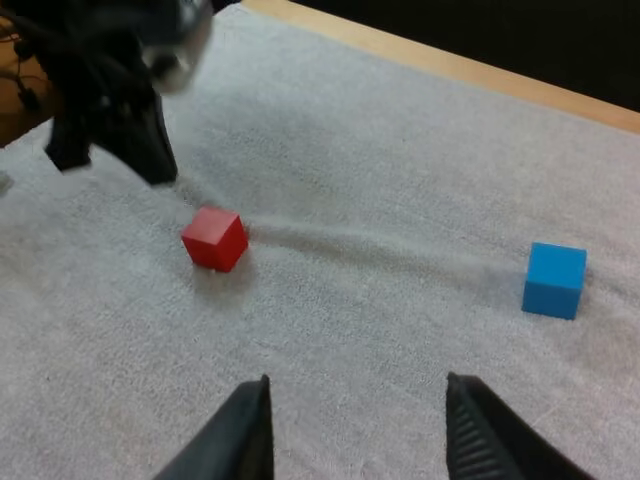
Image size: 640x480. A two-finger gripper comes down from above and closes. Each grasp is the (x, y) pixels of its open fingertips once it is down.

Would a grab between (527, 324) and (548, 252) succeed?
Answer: Yes

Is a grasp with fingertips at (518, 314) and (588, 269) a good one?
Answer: Yes

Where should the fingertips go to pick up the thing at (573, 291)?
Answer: [[510, 282], [594, 296]]

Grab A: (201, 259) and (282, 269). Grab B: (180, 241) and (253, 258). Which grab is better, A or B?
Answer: B

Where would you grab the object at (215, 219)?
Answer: [[178, 241], [261, 252]]

